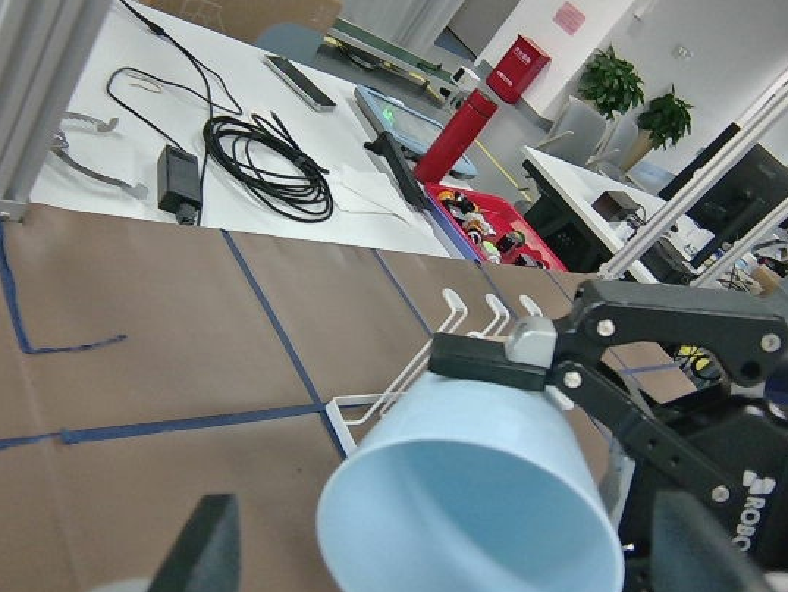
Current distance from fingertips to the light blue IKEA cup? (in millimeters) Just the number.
70
